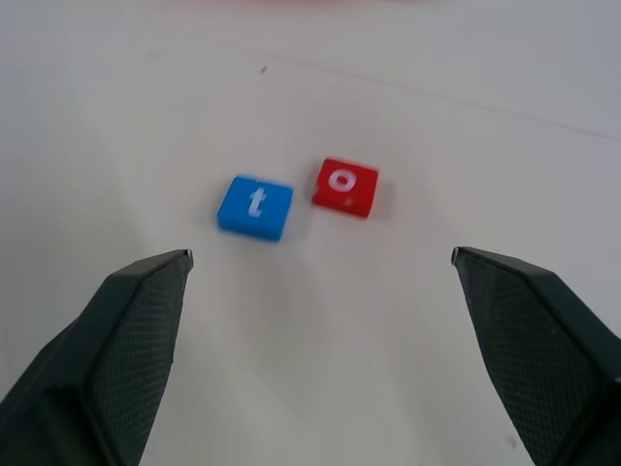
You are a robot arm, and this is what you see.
Which is closer to the camera if you compare the surface at (269, 217) and the surface at (496, 295)? -> the surface at (496, 295)
What's the length of the vector from the surface at (269, 217) to the surface at (585, 392), in inches? -> 5.5 in
the depth at the surface at (262, 204), in inches? -> 7.3 in
Which of the surface at (285, 398) and the surface at (585, 392) is at the greater distance from the camera? -> the surface at (285, 398)
Between the surface at (285, 398) and the surface at (519, 294), how far is it, in inches? -> 3.7 in
Checking: how far is the surface at (519, 294) from my camera right now, in inches? -> 2.9 in
Estimate depth: the surface at (130, 393). (Unit: inches) -> 2.6 in
